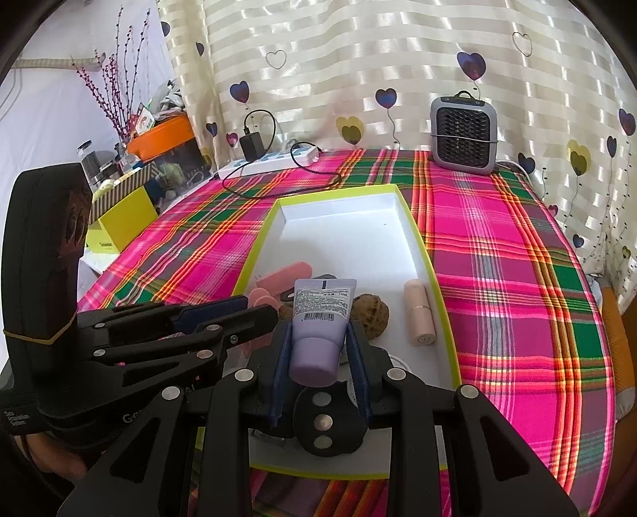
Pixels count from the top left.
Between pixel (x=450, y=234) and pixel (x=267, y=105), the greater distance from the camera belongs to pixel (x=267, y=105).
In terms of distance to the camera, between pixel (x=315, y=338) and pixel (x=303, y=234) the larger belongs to pixel (x=303, y=234).
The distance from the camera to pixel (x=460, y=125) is 12 inches.
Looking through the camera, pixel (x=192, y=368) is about 3 inches away.
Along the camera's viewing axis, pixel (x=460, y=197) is 11 inches out.
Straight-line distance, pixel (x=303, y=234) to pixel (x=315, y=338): 8 inches.
